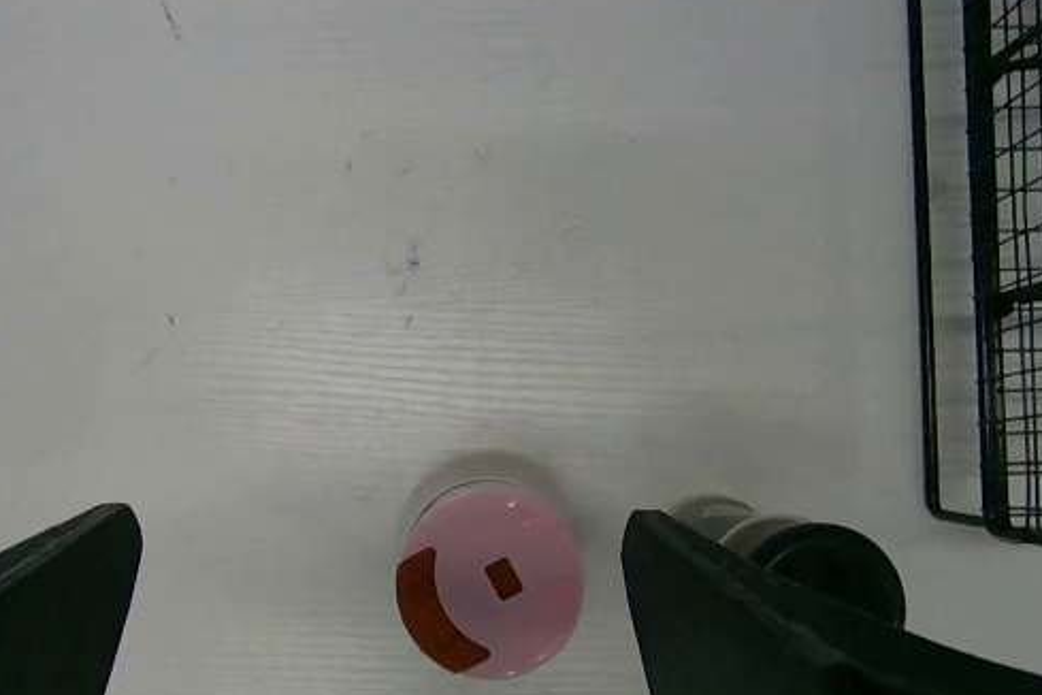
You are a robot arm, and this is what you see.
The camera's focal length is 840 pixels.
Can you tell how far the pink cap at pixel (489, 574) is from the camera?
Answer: Approximately 202 millimetres
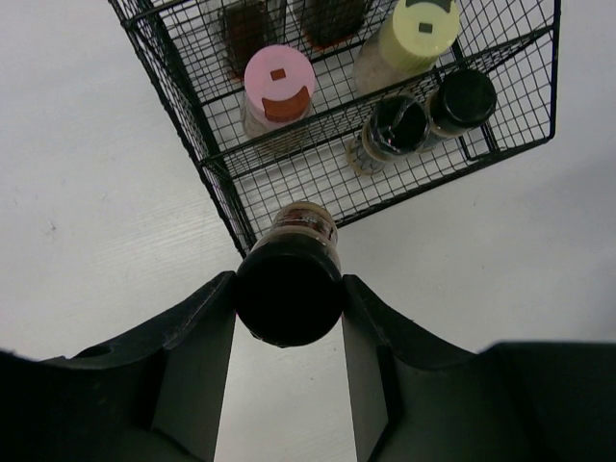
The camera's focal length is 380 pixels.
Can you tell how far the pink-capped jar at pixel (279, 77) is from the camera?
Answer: Approximately 243 millimetres
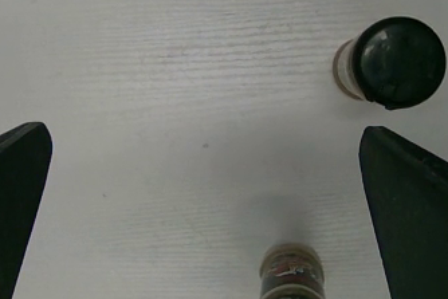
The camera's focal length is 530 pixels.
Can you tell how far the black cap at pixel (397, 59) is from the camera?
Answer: Approximately 229 millimetres
